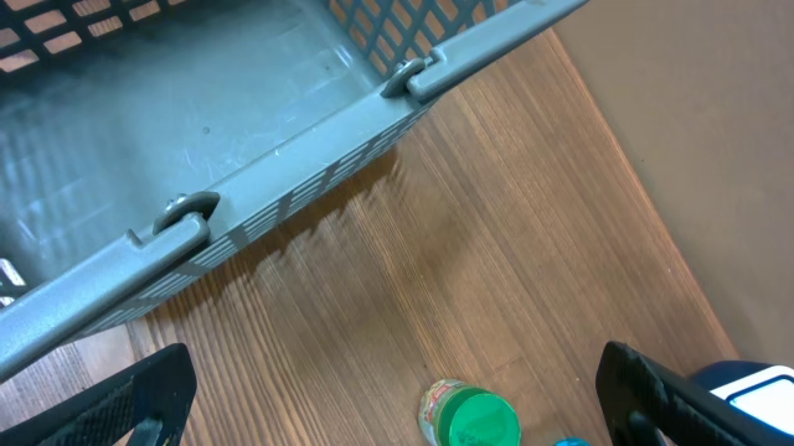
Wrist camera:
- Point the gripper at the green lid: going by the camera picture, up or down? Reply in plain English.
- To aim directly at the green lid, the end effector must shift, in its own camera frame, down.
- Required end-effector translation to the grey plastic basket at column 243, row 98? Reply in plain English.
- I can touch the grey plastic basket with my fingertips by moving 153 mm to the left, 9 mm up and 339 mm forward.
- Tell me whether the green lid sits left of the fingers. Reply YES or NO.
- NO
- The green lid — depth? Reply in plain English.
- As far as I can tell, the green lid is 334 mm from the camera.
